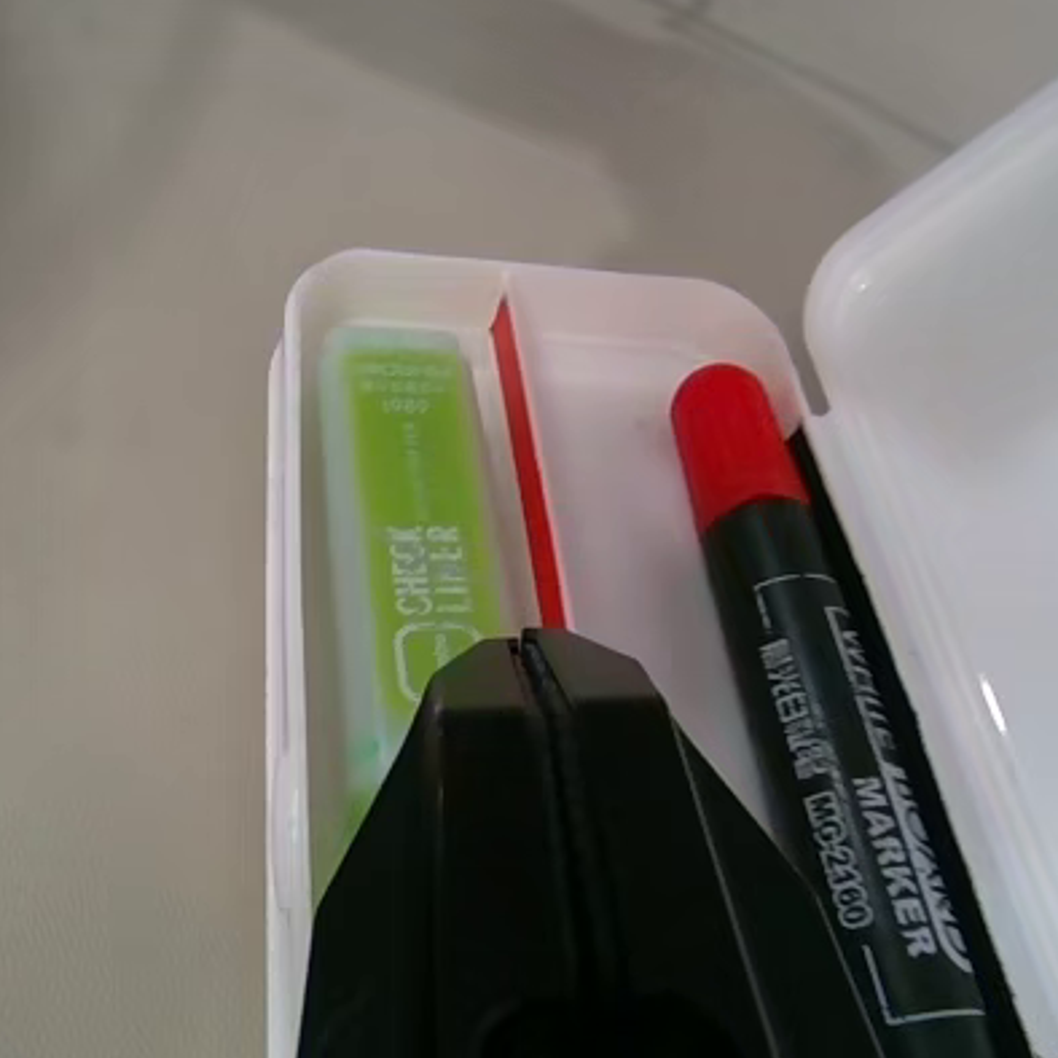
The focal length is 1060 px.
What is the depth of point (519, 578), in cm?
15.5
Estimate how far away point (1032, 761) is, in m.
0.14
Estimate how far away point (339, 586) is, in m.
0.14
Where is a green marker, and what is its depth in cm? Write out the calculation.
Location: (417, 584)
Edges: (338, 610), (509, 613)
Span in the image = √((509 − 338)² + (613 − 610)²) = 171 px
Actual span ≈ 2.3 cm
Depth = focal length × actual span ÷ span in the image = 1060 × 2.3 ÷ 171 = 14.3 cm
